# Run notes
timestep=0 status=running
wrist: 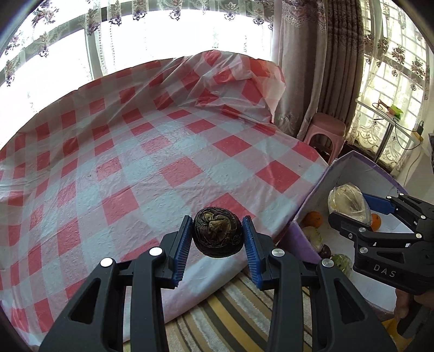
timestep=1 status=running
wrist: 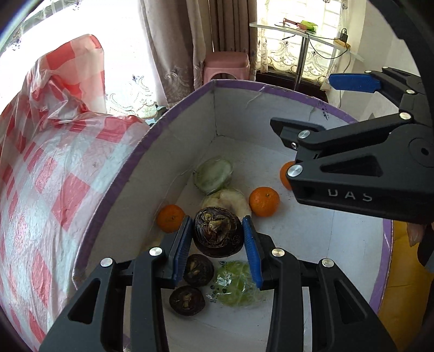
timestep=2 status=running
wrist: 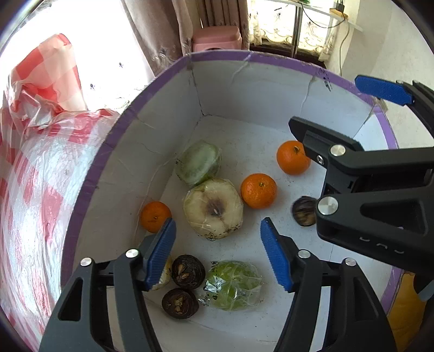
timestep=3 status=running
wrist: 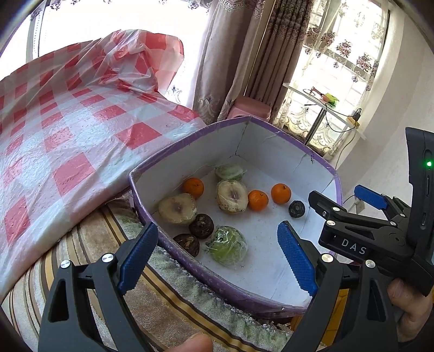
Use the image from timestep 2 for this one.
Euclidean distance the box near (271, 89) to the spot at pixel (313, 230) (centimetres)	18.4
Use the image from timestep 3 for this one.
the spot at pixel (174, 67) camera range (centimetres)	36.1
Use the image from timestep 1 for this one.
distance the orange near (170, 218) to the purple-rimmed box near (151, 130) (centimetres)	10.6
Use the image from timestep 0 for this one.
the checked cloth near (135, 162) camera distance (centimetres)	29.0
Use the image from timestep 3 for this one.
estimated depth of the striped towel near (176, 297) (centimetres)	10.7
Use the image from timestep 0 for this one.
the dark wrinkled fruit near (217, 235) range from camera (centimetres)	10.5
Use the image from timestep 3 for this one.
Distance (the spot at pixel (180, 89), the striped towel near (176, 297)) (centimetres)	117.8
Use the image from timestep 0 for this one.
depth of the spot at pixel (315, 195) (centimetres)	25.4
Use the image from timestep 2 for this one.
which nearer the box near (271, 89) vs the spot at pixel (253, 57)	spot at pixel (253, 57)
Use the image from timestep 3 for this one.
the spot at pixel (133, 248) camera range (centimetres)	7.5
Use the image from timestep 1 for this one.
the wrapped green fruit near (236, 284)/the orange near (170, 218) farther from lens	orange
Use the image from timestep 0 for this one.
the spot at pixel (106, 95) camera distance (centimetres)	41.6
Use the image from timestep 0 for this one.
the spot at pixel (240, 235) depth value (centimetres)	10.9
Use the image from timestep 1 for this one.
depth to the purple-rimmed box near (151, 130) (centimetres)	16.4
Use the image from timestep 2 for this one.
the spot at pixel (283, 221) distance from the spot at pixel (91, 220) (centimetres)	20.5
